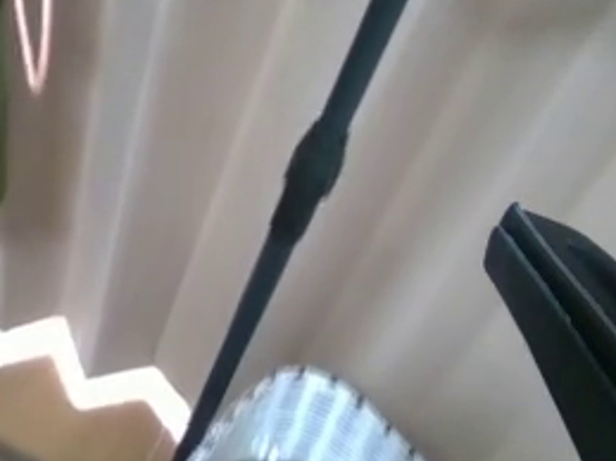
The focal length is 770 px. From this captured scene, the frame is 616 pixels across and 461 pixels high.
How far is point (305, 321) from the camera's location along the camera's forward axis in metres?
1.080

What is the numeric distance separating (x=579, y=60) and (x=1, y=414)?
2.836ft

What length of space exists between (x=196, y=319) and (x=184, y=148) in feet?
1.030

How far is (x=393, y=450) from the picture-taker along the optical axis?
2.533 ft

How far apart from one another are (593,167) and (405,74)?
217 millimetres

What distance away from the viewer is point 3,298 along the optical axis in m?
1.155

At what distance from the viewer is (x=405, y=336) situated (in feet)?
3.512

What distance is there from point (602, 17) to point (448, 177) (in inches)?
8.53

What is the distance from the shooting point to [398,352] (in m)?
1.098

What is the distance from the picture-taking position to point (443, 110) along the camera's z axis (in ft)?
2.686

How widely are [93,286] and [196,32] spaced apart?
0.455 m

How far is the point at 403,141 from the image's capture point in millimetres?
849

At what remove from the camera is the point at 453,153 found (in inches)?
33.56

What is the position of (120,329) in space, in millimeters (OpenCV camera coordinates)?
(-287, 150, 1141)

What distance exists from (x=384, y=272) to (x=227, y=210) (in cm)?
20.9

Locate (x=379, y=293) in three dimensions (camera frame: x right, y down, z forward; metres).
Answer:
(0.085, 0.081, 1.018)

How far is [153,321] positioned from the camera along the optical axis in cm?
111.7

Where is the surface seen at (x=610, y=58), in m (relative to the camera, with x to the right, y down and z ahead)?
(0.264, -0.154, 0.760)
